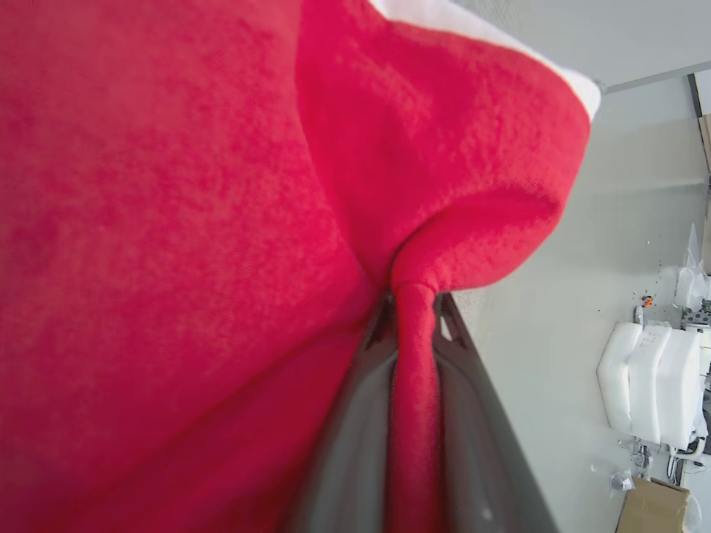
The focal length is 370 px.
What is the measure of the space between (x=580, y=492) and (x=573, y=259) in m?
0.946

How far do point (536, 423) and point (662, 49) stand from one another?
3.278ft

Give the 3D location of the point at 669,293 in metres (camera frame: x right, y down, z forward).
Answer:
(1.946, 0.169, 2.021)

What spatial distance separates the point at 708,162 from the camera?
8.922 ft

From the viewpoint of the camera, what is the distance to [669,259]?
197.5 cm

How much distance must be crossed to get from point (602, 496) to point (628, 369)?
2.234 feet

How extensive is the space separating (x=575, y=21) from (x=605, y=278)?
1132 millimetres

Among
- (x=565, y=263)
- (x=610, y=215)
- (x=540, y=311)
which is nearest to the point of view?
(x=540, y=311)

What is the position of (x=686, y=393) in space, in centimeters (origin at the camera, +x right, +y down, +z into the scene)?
(122.1, 47.4, 118.9)

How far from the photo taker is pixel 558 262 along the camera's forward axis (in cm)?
109.9

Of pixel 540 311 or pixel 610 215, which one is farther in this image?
pixel 610 215

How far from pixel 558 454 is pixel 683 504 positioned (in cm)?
104.8

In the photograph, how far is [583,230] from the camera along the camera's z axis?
3.975 ft

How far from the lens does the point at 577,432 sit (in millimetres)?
1261

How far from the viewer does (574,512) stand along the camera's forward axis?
1.302m

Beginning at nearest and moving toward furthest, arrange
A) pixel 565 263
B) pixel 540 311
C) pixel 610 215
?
pixel 540 311, pixel 565 263, pixel 610 215

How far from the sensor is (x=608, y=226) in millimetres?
1355

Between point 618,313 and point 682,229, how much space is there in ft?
4.548

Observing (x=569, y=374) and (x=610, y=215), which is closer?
(x=569, y=374)

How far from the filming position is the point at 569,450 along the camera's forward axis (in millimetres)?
1223

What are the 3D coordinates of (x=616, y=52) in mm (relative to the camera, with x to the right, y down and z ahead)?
(440, -364, 557)

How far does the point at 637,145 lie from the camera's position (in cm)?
155.1

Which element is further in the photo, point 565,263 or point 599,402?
point 599,402
